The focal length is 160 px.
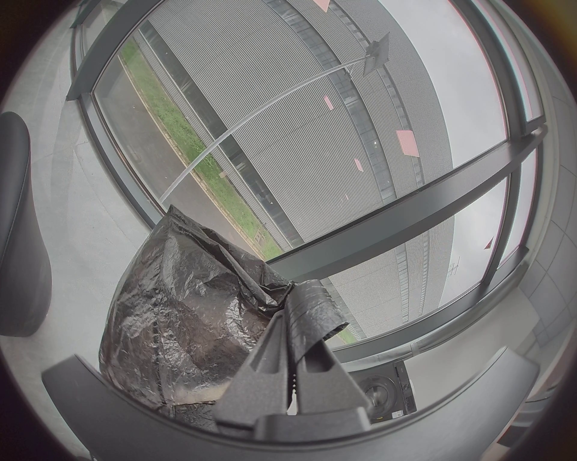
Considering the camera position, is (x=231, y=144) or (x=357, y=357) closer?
(x=231, y=144)

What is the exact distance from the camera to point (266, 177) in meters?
0.554

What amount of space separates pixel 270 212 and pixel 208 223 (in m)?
0.290

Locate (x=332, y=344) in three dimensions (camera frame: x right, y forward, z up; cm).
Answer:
(46.1, 139.9, -118.4)

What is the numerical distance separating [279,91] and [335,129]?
0.785 feet

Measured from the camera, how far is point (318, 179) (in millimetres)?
549

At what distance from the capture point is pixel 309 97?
41.1 cm

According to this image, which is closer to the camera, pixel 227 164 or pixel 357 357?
pixel 227 164

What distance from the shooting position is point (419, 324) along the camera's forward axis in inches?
45.43

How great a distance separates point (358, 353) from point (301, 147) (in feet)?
6.297

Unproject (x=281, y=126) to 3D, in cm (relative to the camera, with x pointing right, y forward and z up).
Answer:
(-2.7, 46.4, 35.6)

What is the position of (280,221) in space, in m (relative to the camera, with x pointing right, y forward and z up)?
(-0.035, 0.641, 0.043)

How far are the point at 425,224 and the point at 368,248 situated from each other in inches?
9.20

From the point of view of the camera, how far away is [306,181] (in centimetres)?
55.6

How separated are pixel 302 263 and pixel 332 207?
0.255 metres

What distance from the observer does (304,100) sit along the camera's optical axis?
0.414 meters

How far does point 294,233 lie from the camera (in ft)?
2.243

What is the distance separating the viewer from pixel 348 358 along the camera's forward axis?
4.386 feet

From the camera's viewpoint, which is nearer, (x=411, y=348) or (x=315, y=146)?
(x=315, y=146)

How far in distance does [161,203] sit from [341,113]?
823 millimetres

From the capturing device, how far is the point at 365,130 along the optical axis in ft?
1.510
